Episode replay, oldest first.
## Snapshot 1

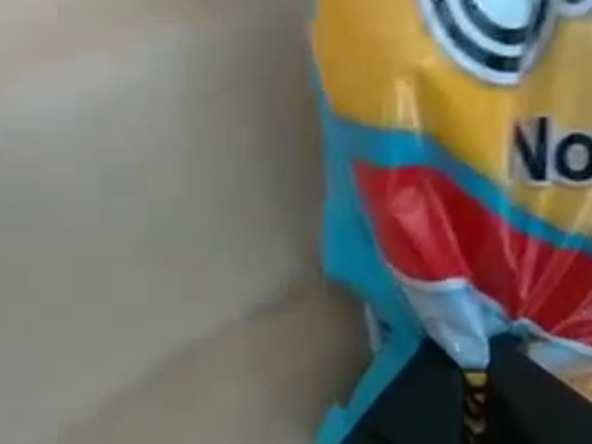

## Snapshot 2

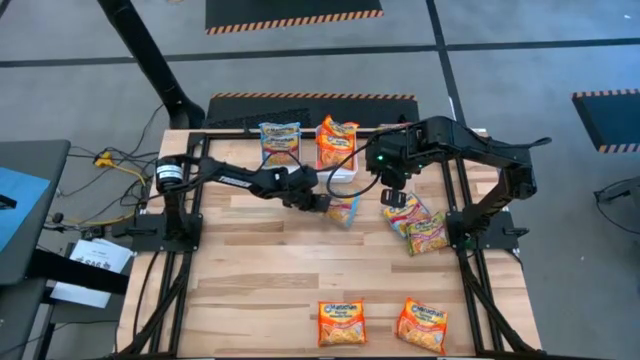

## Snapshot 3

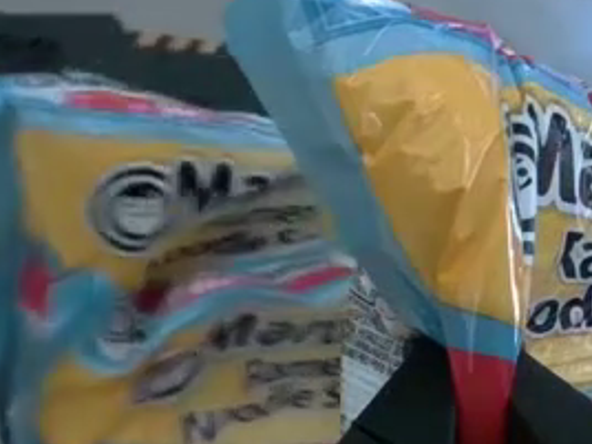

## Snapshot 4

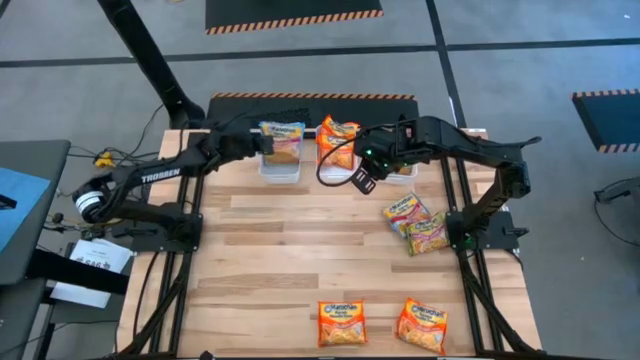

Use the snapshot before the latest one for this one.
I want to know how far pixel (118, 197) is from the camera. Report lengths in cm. 16.1 centimeters
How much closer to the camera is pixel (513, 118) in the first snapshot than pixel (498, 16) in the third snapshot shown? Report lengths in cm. 211.6 centimeters
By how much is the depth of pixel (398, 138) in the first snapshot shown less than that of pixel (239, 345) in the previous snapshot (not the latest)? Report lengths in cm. 8.3 centimeters
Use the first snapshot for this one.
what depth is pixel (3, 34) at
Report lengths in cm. 8.2 centimeters
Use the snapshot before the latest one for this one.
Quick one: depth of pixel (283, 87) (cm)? 8.9 centimeters
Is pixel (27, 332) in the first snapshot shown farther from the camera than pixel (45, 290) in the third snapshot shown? no
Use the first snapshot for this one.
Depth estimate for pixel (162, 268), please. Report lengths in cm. 9.3 centimeters
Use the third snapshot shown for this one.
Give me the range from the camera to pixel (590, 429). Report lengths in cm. 7.0 centimeters
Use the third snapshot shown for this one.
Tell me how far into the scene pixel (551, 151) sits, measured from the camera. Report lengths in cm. 9.8 centimeters
